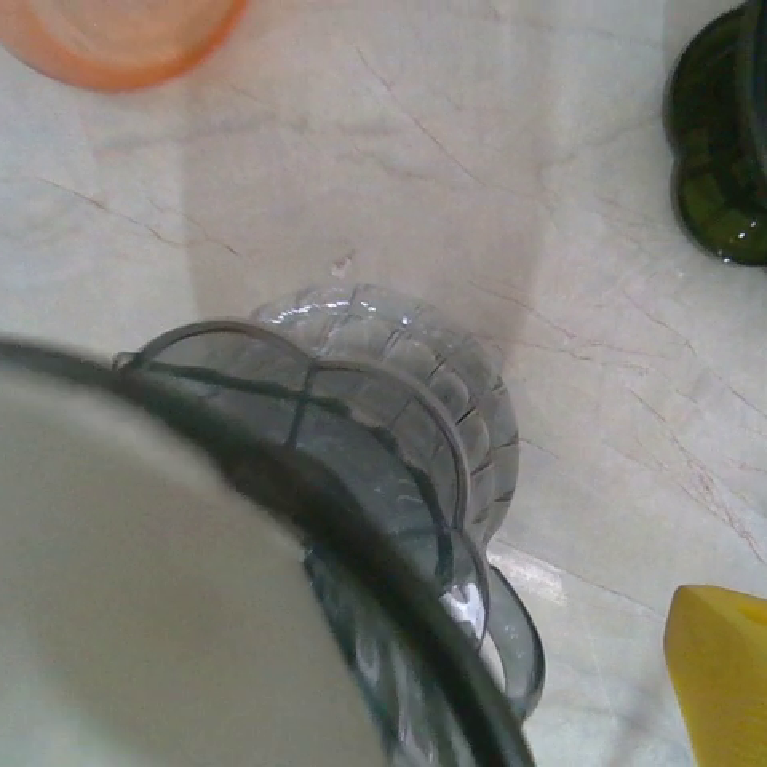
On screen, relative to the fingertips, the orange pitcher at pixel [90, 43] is higher.
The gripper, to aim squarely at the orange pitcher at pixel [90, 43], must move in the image up.
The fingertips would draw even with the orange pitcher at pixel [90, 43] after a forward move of 169 mm.
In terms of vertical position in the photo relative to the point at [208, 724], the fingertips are further up.
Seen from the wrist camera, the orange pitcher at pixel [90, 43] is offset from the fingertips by 112 mm to the left.
